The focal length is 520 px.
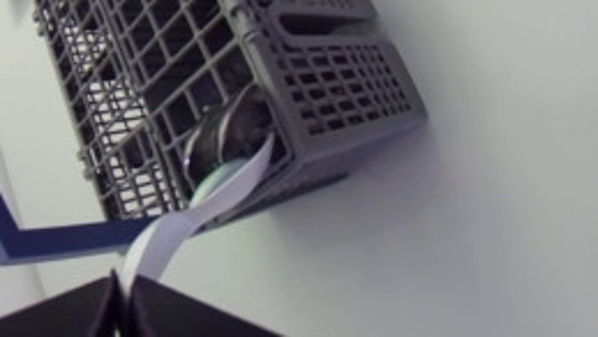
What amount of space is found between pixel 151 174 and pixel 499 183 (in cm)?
17.8

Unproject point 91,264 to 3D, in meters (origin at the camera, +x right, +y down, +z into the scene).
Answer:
(-0.232, 0.112, 0.554)

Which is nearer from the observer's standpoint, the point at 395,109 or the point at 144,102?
the point at 144,102

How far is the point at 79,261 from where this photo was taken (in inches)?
22.73

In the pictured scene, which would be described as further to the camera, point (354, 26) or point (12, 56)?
point (12, 56)

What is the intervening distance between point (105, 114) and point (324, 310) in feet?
0.639

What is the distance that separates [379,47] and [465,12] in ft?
0.164

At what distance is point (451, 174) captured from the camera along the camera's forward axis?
0.907ft

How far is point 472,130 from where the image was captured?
0.868 feet

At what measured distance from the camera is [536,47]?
0.234 meters

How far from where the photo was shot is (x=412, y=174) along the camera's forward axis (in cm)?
29.2

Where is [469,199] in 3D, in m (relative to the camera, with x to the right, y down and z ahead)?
(0.093, 0.017, 0.272)

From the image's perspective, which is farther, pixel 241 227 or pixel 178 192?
pixel 241 227

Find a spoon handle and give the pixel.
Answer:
(202,213)

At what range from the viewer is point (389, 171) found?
301 mm

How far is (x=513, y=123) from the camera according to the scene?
24.9 centimetres

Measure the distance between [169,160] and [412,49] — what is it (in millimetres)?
143

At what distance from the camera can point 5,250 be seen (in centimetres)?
16.7
